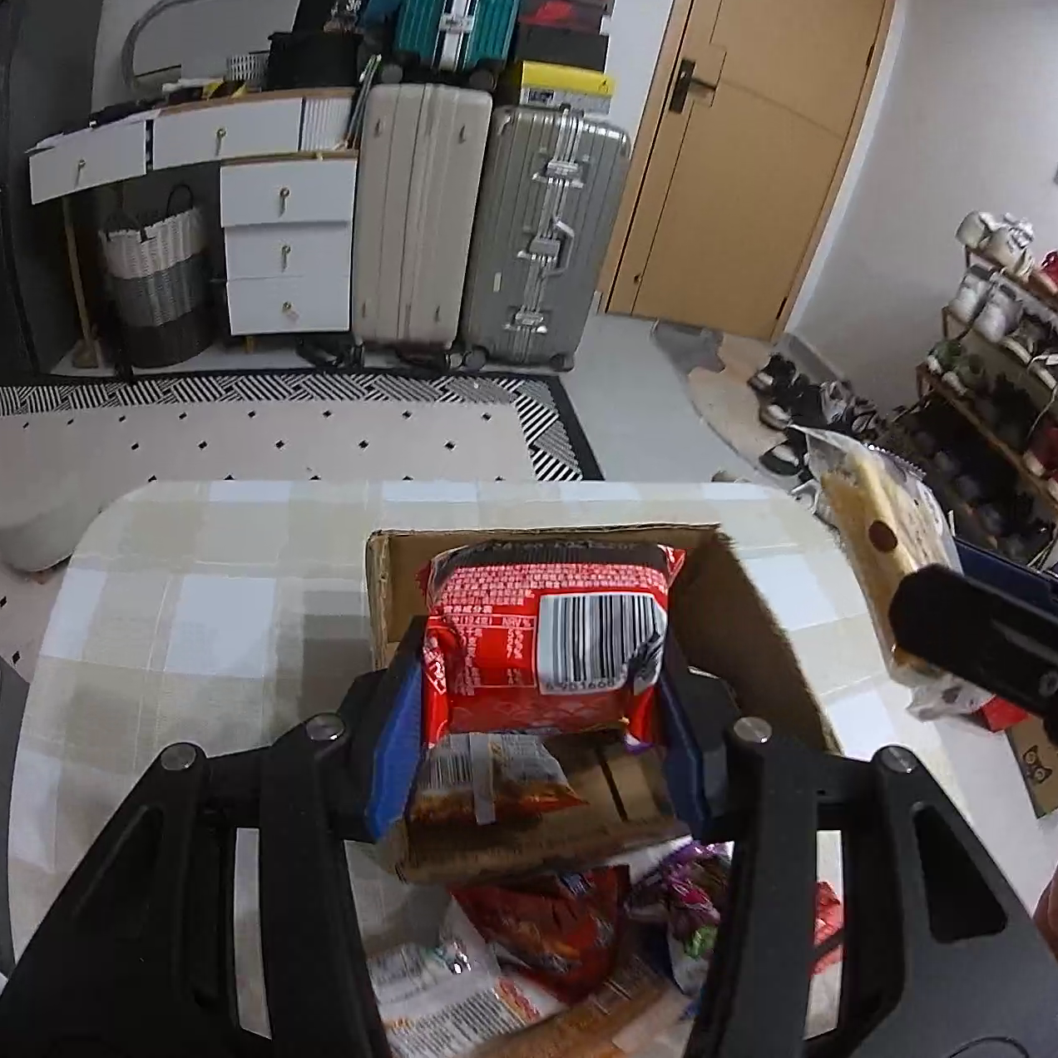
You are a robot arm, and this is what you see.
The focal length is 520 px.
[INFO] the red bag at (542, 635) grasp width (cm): 4.8
